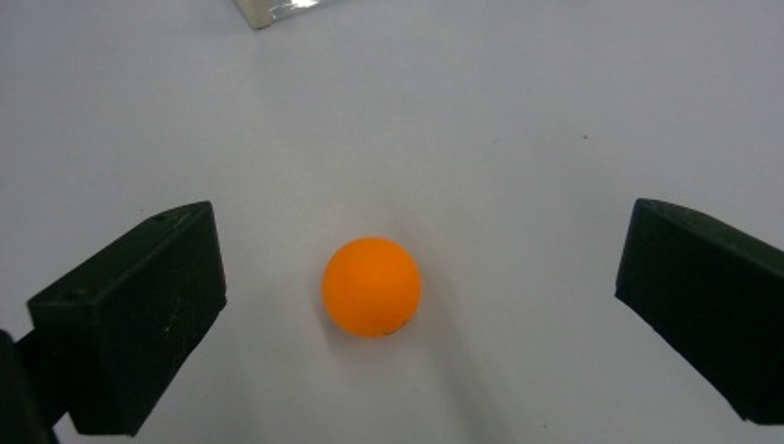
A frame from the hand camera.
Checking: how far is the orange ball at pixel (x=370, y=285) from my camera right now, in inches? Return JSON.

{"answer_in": 5.9}

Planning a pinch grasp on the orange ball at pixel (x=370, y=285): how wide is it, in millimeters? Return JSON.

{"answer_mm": 38}

